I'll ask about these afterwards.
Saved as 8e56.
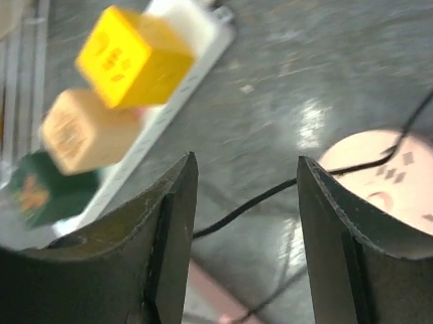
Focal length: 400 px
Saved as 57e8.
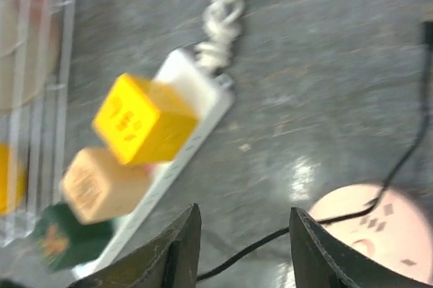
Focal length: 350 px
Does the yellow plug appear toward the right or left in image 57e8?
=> left
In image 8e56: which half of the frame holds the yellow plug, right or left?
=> left
